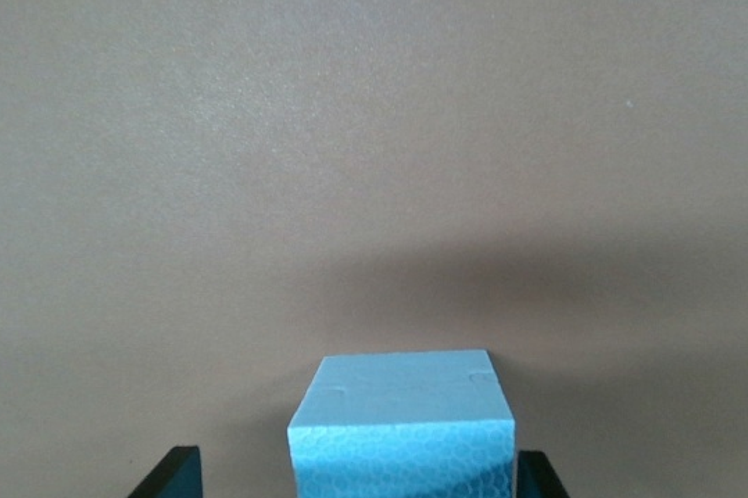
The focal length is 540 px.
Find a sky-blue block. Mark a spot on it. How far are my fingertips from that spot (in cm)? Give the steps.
Where the fingertips would meet: at (363, 461), depth ≈ 16.4 cm
Sky-blue block: at (403, 437), depth ≈ 13.2 cm
Ahead = object depth − fingertip depth = 13.2 − 16.4 = -3.2 cm
Right of the fingertips ≈ 1.2 cm
Down from the fingertips ≈ -1.7 cm
Total distance = √(ahead² + right² + down²) = √((-3.2)² + 1.2² + (-1.7)²) = 3.8 cm
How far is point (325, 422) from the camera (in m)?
0.135
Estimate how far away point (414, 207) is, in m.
0.189
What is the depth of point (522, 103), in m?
0.183
